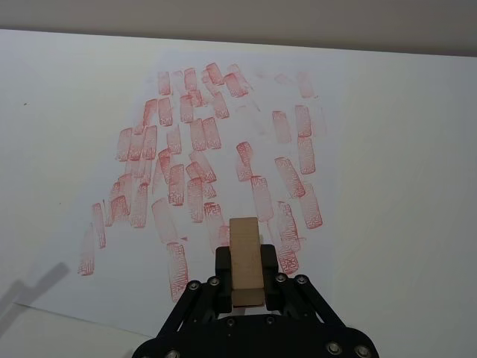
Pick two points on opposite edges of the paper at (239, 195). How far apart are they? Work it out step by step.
Actual span ≈ 20.8 cm
Edge pixels: (84, 186), (335, 201)
Span in pixels = sqrt((335 - 84)^2 + (201 - 186)^2) = 251 px
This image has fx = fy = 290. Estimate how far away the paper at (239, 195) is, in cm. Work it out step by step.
Depth = focal length * actual span / span in pixels = 290 * 20.8 / 251 = 24.0 cm
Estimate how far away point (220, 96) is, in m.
0.297
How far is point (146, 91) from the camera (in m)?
0.313
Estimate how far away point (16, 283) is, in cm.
20.9
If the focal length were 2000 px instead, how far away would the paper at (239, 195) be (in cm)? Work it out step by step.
Depth = focal length * actual span / span in pixels = 2000 * 20.8 / 251 = 165.7 cm
